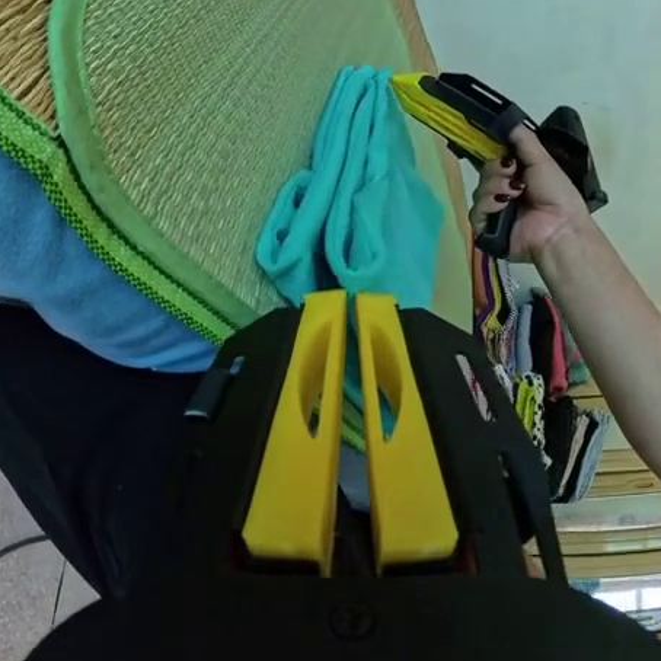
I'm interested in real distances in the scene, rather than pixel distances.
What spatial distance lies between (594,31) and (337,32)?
1.345m

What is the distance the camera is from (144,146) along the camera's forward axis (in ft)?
0.789

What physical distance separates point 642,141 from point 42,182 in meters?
2.232

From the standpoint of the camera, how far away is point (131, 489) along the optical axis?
303 mm

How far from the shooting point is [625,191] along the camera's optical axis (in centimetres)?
173.7

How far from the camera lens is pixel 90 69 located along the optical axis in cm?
18.7

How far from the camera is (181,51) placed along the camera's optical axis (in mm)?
262

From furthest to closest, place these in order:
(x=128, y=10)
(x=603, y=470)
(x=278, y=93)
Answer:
(x=603, y=470)
(x=278, y=93)
(x=128, y=10)

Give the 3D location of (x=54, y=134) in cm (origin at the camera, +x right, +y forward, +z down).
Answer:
(-14.8, 17.5, -10.1)

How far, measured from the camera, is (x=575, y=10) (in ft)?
3.615

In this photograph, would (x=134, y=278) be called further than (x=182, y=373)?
No

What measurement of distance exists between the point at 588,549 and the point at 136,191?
2.953 m

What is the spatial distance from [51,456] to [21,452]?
6.6 centimetres

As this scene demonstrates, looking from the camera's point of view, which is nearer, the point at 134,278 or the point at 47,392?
the point at 134,278

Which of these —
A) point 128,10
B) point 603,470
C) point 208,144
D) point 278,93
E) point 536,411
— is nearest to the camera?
point 128,10

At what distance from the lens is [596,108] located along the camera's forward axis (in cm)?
142.8

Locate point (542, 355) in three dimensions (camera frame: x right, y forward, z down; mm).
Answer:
(1297, 2323, 165)

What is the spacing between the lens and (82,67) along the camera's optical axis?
0.594 feet

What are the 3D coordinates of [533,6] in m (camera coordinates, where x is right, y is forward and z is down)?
(0.767, 1.152, -1.236)

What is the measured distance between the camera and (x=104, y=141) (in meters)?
0.205

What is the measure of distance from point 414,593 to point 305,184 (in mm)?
406

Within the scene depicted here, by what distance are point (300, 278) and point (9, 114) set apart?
25.2cm

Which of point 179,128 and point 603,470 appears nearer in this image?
point 179,128
